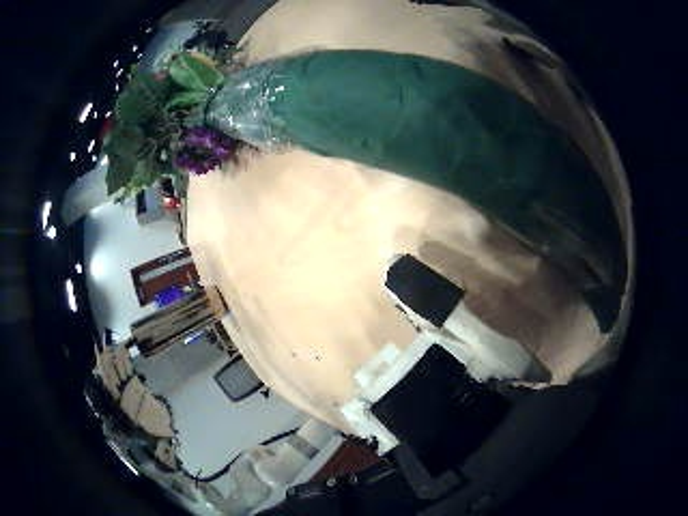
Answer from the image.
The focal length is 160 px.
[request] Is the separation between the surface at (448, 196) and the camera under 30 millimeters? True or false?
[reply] false
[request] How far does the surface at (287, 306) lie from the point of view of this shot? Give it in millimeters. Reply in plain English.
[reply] Roughly 166 millimeters from the viewpoint.
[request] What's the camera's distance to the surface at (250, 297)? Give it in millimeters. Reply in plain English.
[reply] Around 228 millimeters.
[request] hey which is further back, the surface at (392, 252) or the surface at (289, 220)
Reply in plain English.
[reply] The surface at (289, 220) is the more distant one.
